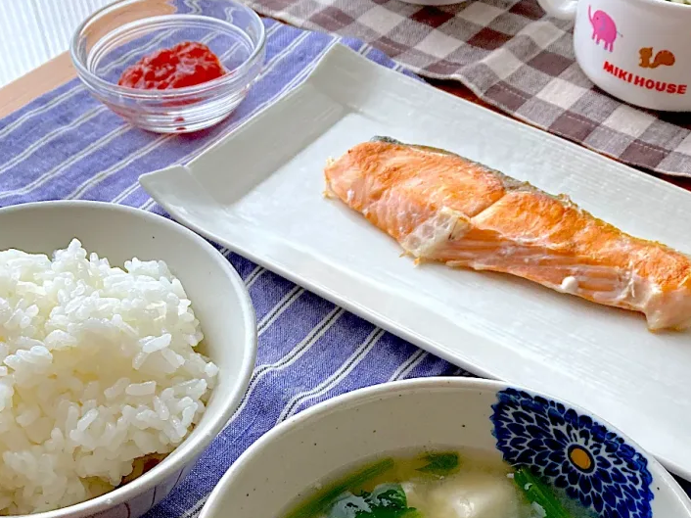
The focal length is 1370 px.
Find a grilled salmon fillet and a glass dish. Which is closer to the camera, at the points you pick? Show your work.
Grilled salmon fillet: pixel (516, 232), depth ~ 48.3 cm
Glass dish: pixel (166, 30), depth ~ 58.3 cm
Depths: 48.3 < 58.3
Closer to the camera: grilled salmon fillet
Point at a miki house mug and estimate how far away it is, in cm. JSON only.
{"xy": [670, 30], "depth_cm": 52.3}
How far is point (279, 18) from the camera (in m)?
0.60
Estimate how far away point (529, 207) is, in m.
0.49
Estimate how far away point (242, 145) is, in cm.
51.9
